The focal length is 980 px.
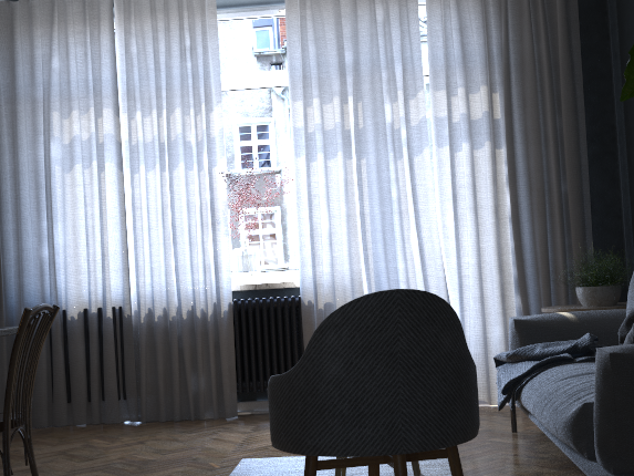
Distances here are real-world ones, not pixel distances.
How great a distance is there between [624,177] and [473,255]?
3.50ft

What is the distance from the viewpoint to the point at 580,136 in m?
6.08

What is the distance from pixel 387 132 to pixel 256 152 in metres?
0.98

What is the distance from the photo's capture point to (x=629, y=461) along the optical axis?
9.39ft

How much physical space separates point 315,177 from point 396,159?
20.3 inches

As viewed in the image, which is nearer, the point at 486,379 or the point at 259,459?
the point at 259,459

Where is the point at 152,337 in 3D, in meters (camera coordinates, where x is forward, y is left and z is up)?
(6.24, 1.05, -0.63)

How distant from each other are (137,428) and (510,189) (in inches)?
107

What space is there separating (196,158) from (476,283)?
6.34 ft

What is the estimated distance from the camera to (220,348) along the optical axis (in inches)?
242

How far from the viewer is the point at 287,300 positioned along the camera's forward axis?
6204 millimetres

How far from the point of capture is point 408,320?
2.68 m

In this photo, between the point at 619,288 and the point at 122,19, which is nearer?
the point at 619,288

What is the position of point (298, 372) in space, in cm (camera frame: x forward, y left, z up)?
(278, 5, -38)

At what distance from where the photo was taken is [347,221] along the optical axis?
6144mm

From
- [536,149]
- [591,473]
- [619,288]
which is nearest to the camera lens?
[591,473]

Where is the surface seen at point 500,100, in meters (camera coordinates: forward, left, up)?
(6.13, -1.15, 0.86)

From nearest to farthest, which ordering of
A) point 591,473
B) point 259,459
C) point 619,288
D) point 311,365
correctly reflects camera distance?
point 311,365 < point 591,473 < point 259,459 < point 619,288

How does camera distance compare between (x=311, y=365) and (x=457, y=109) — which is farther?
(x=457, y=109)

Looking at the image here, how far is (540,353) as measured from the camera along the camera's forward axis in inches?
176

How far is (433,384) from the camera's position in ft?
8.96

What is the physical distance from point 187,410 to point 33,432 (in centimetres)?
95

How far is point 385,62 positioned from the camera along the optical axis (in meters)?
6.18
